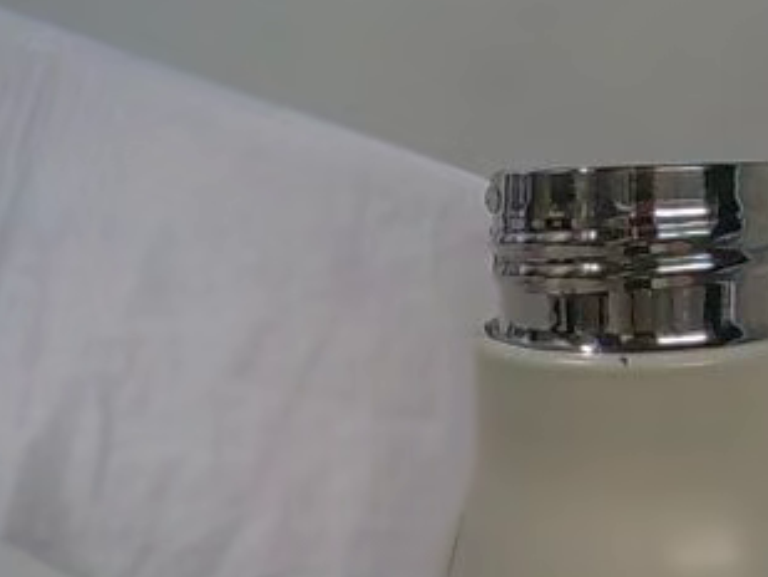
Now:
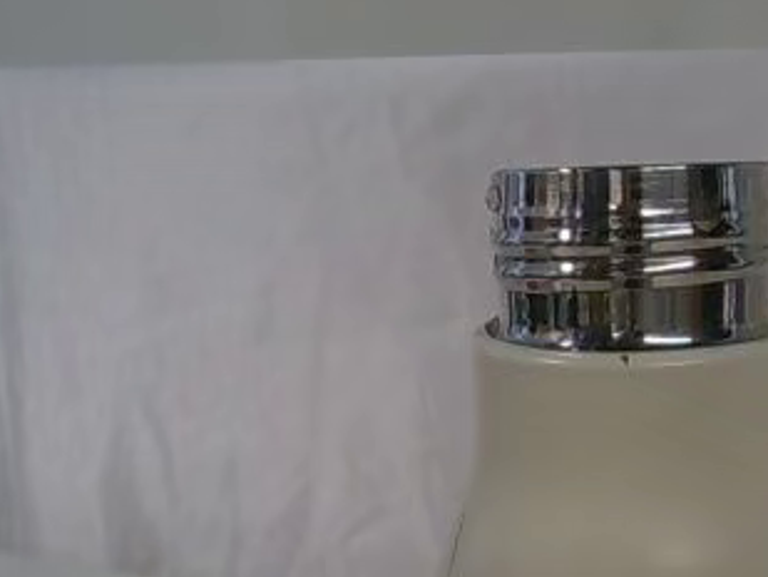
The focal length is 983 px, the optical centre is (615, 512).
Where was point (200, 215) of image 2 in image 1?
[224, 239]
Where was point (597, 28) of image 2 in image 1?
hidden
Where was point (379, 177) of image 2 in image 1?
[408, 268]
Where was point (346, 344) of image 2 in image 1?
[323, 405]
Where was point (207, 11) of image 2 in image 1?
[288, 42]
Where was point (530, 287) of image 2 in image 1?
on the gripper
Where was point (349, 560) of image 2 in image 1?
out of view
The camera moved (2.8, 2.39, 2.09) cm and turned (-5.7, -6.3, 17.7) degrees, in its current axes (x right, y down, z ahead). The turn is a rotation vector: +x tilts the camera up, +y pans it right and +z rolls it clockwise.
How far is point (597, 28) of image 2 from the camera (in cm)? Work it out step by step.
In image 1: hidden, so can't triangulate
Depth by eye ≈ 73.4 cm
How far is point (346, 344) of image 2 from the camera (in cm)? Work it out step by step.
In image 1: (323, 405)
Lens distortion: small
With the camera's turn undone = (323, 405) rotated by (5.7, 6.3, -17.7) degrees = (400, 387)
Disparity in x = 400 − 346 = 54 px
Pixels from centre = 400 − 615 = -215 px
Depth = (focal length × move right − pixels from centre × move ahead) / disparity = (983 × 2.8 − (-215) × 2.09) / 54 = (2752.4 − (-449.35)) / 54 = 3201.75 / 54 = 59.3 cm
